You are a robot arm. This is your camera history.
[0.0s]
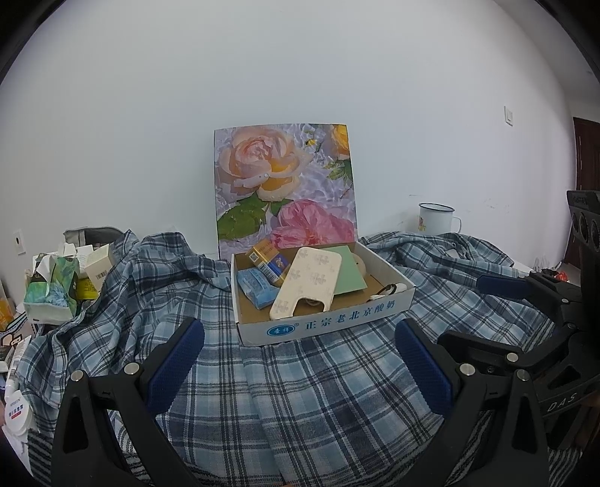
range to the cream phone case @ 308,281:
32.3 cm.
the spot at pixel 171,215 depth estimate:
49.0 cm.
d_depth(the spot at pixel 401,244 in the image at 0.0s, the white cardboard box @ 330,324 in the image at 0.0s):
17.2 cm.
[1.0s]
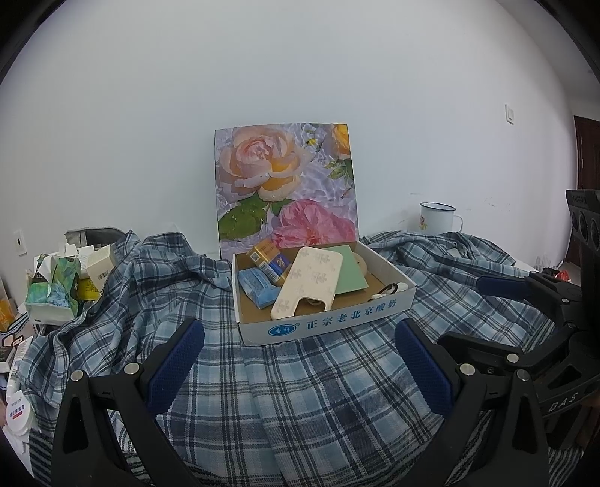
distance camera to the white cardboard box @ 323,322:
25.8 cm.
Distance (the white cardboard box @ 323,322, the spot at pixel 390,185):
49.2 cm.
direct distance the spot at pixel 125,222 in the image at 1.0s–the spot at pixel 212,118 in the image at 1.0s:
33.8 cm.
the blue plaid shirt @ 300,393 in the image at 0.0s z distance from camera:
19.1 cm.
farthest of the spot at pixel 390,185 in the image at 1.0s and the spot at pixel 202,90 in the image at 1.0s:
The spot at pixel 390,185 in the image at 1.0s.
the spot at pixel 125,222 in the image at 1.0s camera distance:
46.2 cm.
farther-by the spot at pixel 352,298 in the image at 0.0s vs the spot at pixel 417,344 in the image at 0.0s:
26.1 cm.
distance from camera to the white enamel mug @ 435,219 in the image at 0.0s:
52.1 cm.
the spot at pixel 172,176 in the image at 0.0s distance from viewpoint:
46.0 cm.
